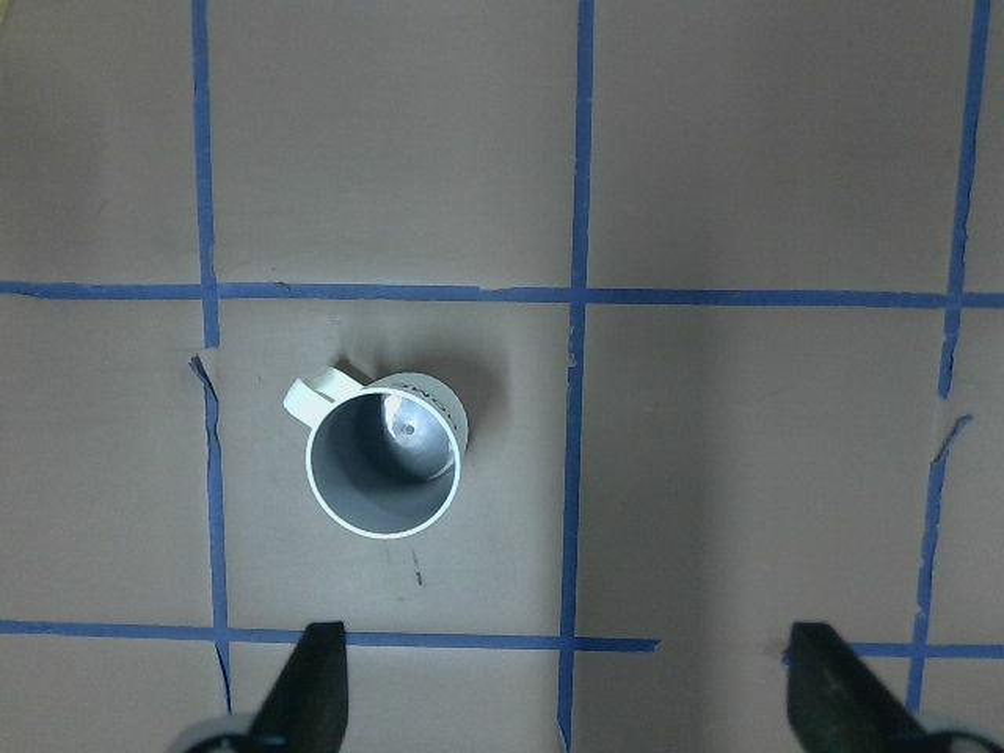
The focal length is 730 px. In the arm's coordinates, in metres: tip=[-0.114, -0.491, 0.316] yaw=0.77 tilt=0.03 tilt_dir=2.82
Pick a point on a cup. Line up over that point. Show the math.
Cup: at (388, 440)
Spot straight below the gripper: (536, 424)
Offset right in the image ≈ -0.100 m
Offset up in the image ≈ -0.009 m
Image right, in the arm's axes = (cos(yaw), sin(yaw)) = (cos(0.77), sin(0.77)) = (0.718, 0.696)
Image up, in the arm's axes = (-sin(yaw), cos(yaw)) = (-0.696, 0.718)
Move = offset right × image right + offset up × image up = -0.100 × (0.718, 0.696) + (-0.009) × (-0.696, 0.718) = (-0.066, -0.076) m
Target = tip + move = (-0.114, -0.491) + (-0.066, -0.076) = (-0.180, -0.567) m
Distance to move = √((-0.066)² + (-0.076)²) = 0.101 m
Lined up already (within 0.02 m)? 0.101 ≥ 0.02, so no
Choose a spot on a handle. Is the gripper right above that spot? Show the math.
Handle: at (311, 396)
Spot straight below the gripper: (536, 424)
Offset right in the image ≈ -0.126 m
Offset up in the image ≈ 0.030 m
Image right, in the arm's axes = (cos(yaw), sin(yaw)) = (cos(0.77), sin(0.77)) = (0.718, 0.696)
Image up, in the arm's axes = (-sin(yaw), cos(yaw)) = (-0.696, 0.718)
Move = offset right × image right + offset up × image up = -0.126 × (0.718, 0.696) + 0.030 × (-0.696, 0.718) = (-0.111, -0.066) m
Target = tip + move = (-0.114, -0.491) + (-0.111, -0.066) = (-0.225, -0.557) m
Distance to move = √((-0.111)² + (-0.066)²) = 0.129 m
Lined up (within 0.02 m)? 0.129 ≥ 0.02, so no
